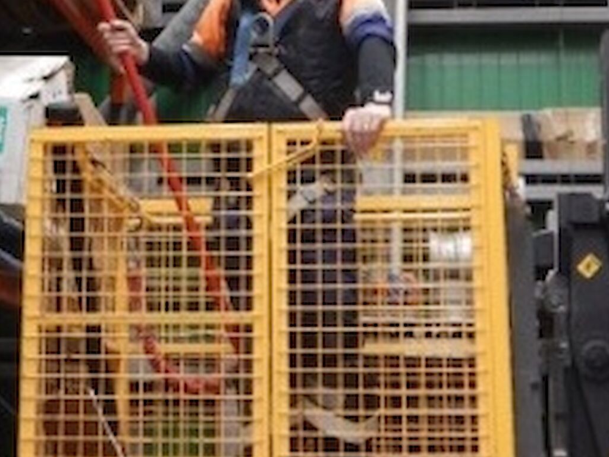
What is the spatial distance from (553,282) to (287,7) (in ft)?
3.80

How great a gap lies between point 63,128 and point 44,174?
188 millimetres

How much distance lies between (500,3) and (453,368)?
6.51 m

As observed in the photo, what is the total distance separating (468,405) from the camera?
3305 millimetres

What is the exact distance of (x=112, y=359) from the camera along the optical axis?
341cm

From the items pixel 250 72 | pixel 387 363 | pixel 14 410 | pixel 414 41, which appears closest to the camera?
pixel 387 363

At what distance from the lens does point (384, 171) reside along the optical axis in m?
3.43

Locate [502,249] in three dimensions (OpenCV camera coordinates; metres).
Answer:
(0.47, 0.05, 3.30)

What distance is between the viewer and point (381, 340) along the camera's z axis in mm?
3366

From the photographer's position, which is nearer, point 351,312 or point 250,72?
point 351,312

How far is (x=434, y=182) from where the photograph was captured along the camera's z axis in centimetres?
339

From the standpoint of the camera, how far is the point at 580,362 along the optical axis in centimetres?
392

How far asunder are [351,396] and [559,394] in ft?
3.78

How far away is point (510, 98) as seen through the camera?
9527mm

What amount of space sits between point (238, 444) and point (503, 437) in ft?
2.06

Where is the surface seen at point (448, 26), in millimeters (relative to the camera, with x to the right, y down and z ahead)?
(980, -1379, 9515)

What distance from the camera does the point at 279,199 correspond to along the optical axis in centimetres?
338

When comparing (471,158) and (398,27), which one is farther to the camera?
(398,27)

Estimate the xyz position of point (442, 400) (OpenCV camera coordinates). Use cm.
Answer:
(33, 41, 333)

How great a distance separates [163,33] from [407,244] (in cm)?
164

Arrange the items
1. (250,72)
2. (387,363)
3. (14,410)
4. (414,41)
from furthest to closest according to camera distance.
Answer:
(414,41), (14,410), (250,72), (387,363)

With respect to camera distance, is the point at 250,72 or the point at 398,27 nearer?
the point at 250,72

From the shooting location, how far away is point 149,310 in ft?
11.3
